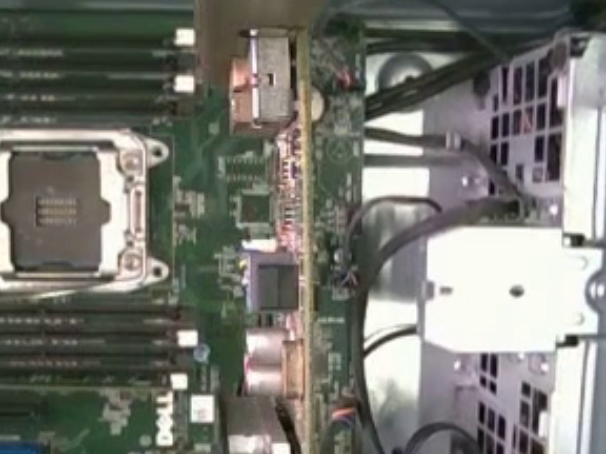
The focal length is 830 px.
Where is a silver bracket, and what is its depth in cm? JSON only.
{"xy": [510, 289], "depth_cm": 31.7}
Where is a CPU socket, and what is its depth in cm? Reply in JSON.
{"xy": [55, 196], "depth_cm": 38.5}
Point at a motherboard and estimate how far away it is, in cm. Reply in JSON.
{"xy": [24, 253], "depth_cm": 38.7}
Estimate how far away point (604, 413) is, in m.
0.32
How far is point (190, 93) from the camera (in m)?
0.38
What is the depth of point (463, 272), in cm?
31.6
